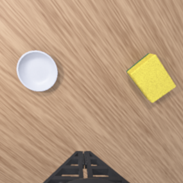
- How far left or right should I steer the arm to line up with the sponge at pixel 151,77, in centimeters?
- 17.5 centimeters to the right
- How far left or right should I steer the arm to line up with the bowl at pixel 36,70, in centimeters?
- 9.7 centimeters to the left
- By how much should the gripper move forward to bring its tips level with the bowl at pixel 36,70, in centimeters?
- 27.3 centimeters
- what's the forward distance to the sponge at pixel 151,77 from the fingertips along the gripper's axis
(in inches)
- 9.6 inches
